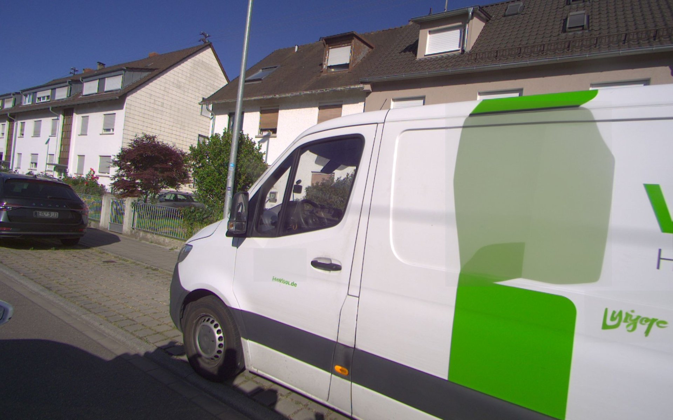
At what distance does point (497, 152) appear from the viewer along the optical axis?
1849 millimetres

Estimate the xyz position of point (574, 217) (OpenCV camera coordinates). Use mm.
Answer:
(1119, -8, 1636)

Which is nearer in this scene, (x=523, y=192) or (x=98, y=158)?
(x=523, y=192)

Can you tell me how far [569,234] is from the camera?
164 centimetres

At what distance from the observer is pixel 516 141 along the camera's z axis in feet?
5.92

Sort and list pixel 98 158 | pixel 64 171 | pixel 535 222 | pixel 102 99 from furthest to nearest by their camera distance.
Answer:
pixel 64 171 → pixel 98 158 → pixel 102 99 → pixel 535 222

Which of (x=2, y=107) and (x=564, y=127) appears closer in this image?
(x=564, y=127)

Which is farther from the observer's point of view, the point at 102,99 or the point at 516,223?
the point at 102,99

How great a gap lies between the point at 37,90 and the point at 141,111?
1581 centimetres

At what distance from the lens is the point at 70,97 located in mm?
26816

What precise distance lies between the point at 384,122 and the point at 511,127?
73cm

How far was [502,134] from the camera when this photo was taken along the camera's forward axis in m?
1.85

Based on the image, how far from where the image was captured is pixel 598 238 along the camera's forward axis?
1.59 m

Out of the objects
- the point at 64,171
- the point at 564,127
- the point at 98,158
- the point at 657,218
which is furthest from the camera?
the point at 64,171

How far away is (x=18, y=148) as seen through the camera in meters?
31.7

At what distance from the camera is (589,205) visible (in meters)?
1.61

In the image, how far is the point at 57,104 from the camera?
26.9 m

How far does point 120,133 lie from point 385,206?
25273mm

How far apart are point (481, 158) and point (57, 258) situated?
25.9 feet

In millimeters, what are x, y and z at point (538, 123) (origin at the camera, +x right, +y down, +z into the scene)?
(1010, -467, 1741)

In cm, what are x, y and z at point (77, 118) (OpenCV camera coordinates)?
(-1934, -721, 2568)

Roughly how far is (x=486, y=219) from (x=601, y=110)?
70 cm

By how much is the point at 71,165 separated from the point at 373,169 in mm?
31137
